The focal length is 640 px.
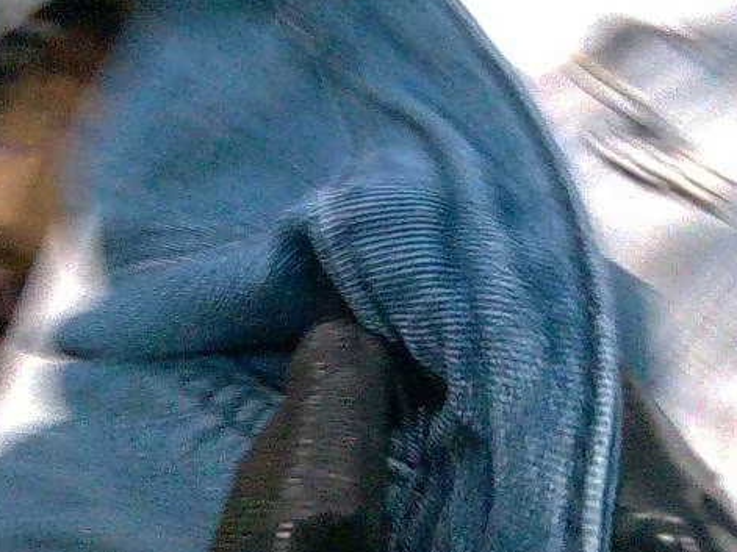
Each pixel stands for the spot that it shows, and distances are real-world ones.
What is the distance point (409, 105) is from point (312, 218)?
28 millimetres

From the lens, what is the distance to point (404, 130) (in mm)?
103

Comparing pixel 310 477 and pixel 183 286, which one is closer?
pixel 310 477

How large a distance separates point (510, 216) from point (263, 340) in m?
0.050

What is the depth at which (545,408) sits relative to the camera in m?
0.064

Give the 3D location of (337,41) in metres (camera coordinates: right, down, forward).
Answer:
(-0.006, -0.044, 0.121)

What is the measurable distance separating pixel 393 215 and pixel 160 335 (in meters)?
0.054

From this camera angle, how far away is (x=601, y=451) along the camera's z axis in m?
0.061

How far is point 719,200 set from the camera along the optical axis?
20.4 centimetres

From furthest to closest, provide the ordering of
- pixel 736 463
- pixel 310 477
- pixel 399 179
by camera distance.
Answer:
pixel 736 463 → pixel 399 179 → pixel 310 477

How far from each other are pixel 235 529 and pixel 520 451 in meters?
0.029

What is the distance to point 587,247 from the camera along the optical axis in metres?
0.075

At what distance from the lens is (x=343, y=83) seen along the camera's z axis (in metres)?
0.120

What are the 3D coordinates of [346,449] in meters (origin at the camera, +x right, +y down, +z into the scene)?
(-0.002, 0.017, 0.063)

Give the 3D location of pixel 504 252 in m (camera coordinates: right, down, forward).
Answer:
(0.017, -0.003, 0.076)

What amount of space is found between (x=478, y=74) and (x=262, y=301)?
0.160ft

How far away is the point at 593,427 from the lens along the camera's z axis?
2.44 inches

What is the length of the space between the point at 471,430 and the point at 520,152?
1.53 inches

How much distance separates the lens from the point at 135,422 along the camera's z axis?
0.379 feet

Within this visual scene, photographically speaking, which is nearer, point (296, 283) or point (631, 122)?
point (296, 283)

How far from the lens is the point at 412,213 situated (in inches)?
3.38

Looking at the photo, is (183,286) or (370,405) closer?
(370,405)

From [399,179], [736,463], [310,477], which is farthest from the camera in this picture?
[736,463]
